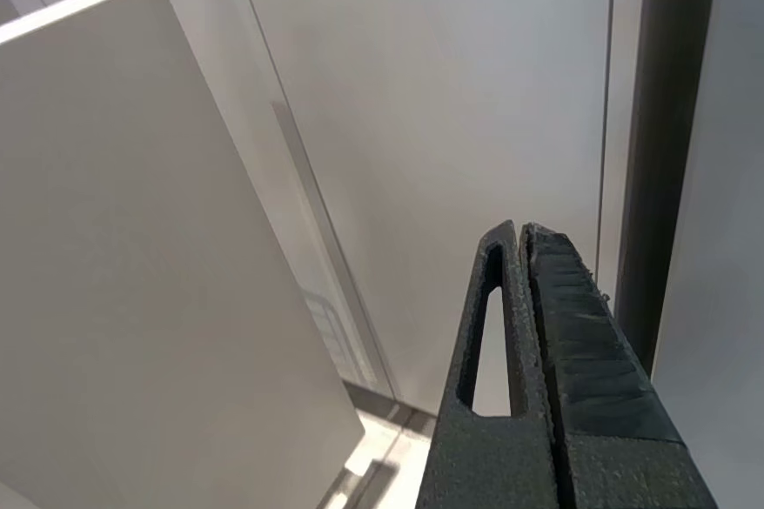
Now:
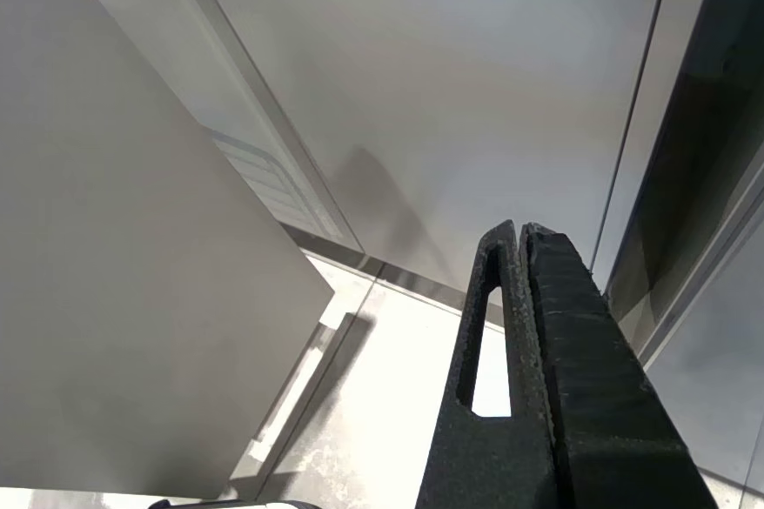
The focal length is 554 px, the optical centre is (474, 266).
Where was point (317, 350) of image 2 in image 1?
[342, 495]
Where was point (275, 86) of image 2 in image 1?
[345, 241]
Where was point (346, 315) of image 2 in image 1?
[372, 462]
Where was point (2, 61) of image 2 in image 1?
[186, 203]
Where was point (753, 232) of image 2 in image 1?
[670, 298]
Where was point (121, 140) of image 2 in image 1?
[236, 266]
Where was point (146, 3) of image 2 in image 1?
[266, 184]
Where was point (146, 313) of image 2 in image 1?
[220, 409]
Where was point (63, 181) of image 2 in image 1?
[196, 288]
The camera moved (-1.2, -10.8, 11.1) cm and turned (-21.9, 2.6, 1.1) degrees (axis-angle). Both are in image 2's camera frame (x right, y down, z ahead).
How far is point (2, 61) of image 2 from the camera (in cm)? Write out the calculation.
In image 1: (186, 203)
Lens distortion: too large to triangulate
Depth ≈ 30.1 cm
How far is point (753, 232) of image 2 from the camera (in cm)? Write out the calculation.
In image 1: (670, 298)
Lens distortion: small
Without the rotation = (670, 298) rotated by (21.9, -2.6, -1.1) degrees = (650, 77)
Parallax in y = 77 − 232 = -155 px
Pixels from centre = 77 − 266 = -189 px
Depth = (focal length × move down − pixels from centre × move ahead) ÷ parallax = (554 × (-10.8) − (-189) × 11.1) ÷ (-155) = (-5983.2 − (-2097.9)) ÷ (-155) = -3885.3 ÷ (-155) = 25.1 cm
